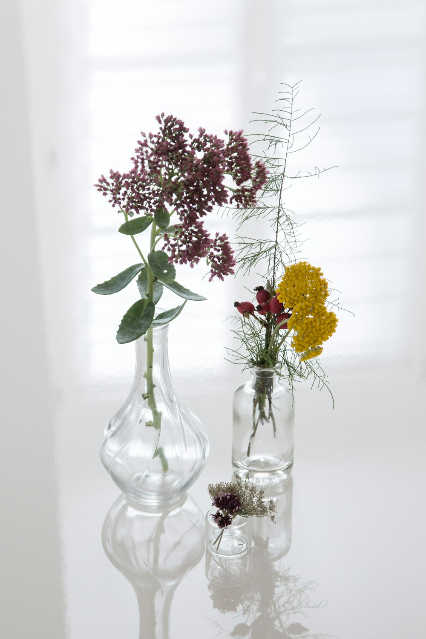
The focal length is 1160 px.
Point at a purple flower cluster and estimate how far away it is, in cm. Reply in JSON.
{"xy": [187, 187], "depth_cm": 102.3}
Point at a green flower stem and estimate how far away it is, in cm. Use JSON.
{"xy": [150, 364], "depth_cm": 112.5}
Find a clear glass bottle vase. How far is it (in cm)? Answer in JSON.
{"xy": [154, 431], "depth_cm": 114.3}
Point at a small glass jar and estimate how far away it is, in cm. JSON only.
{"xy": [263, 428], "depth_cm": 121.0}
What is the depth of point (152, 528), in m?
1.169
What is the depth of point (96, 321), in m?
1.576
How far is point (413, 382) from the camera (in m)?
1.454
